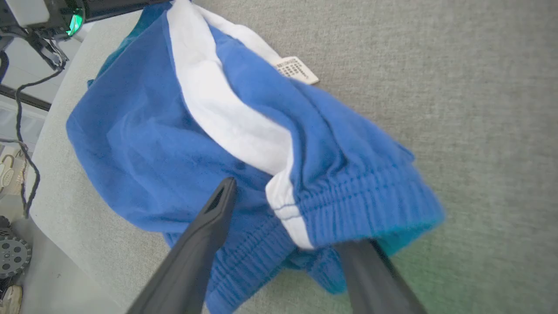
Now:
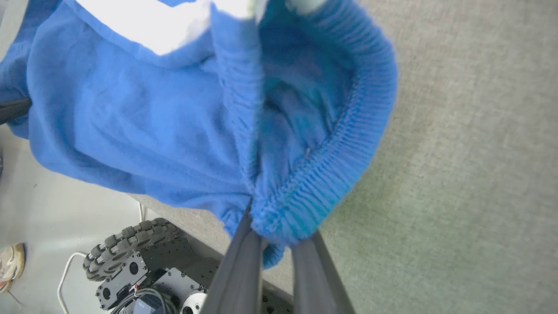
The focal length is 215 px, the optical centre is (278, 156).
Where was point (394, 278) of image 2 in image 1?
out of view
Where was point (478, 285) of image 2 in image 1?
out of view
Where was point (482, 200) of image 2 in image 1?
out of view
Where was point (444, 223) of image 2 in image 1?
out of view
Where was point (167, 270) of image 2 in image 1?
out of view
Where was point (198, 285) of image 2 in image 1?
out of view
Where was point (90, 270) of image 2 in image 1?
out of view
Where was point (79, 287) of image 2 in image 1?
out of view
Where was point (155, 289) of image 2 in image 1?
out of view
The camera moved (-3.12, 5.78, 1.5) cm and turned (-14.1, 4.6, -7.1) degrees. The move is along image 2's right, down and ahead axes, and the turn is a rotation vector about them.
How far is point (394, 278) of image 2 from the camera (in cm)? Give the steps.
Match in image 1: out of view, so can't triangulate
Depth ≈ 10.6 cm
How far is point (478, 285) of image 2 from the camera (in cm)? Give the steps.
Match in image 1: out of view, so can't triangulate
Depth ≈ 9.2 cm
